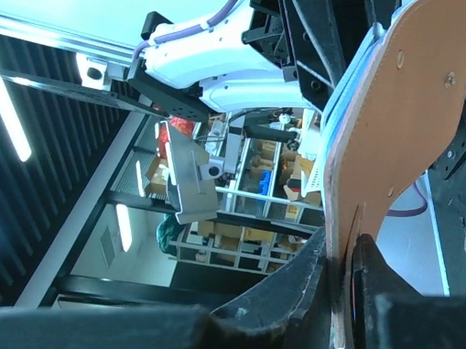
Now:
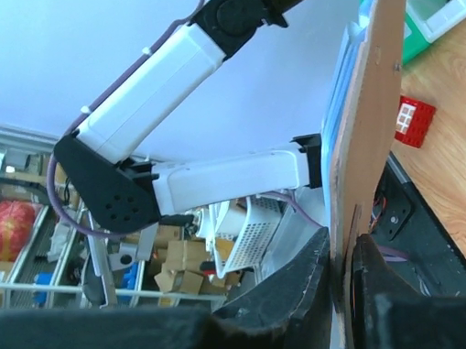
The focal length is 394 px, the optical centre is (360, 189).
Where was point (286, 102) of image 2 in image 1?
hidden
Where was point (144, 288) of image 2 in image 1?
[274, 195]
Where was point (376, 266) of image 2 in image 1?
on the gripper
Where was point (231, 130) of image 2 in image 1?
hidden
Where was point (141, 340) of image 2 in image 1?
on the gripper
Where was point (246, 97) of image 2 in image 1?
hidden
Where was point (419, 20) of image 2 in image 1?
out of view
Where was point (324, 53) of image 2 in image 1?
out of view
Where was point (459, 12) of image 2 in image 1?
out of view
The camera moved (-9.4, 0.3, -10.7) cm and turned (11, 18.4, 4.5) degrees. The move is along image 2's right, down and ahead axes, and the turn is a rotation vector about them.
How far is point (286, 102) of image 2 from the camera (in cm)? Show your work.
In image 1: hidden, so can't triangulate
Depth by eye ≈ 83.5 cm
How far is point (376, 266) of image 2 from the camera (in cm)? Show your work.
In image 1: it moves with the camera, so can't triangulate
Depth by eye ≈ 10.5 cm
